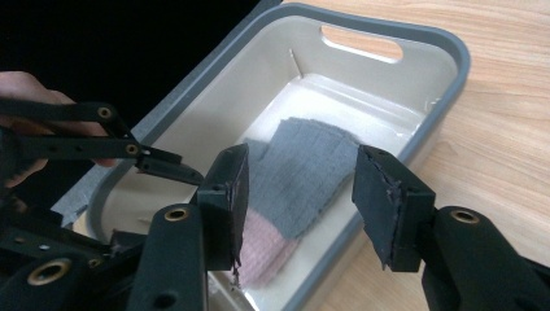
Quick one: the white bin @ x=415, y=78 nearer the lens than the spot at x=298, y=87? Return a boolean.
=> True
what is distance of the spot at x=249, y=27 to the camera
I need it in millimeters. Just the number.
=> 270
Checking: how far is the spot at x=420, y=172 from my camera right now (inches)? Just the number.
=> 9.1
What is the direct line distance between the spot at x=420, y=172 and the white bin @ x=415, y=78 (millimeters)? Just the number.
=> 77
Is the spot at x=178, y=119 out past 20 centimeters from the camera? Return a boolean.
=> True
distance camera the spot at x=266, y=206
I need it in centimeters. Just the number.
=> 23.1
